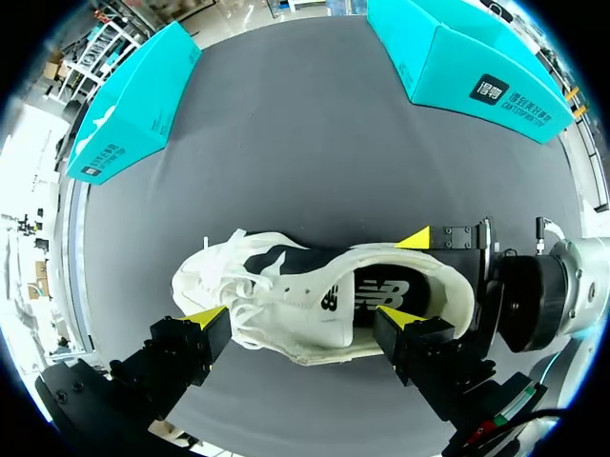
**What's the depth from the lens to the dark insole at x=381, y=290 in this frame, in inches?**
That's 6.7 inches.

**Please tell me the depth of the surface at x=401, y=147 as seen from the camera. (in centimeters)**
20.5 centimeters or so.

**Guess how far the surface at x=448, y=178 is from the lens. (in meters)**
0.192 meters from the camera.

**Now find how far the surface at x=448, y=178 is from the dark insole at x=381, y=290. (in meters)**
Just about 0.160 meters.

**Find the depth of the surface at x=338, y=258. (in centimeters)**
It's roughly 13.2 centimeters from the lens.

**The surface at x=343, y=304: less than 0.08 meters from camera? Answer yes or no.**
no

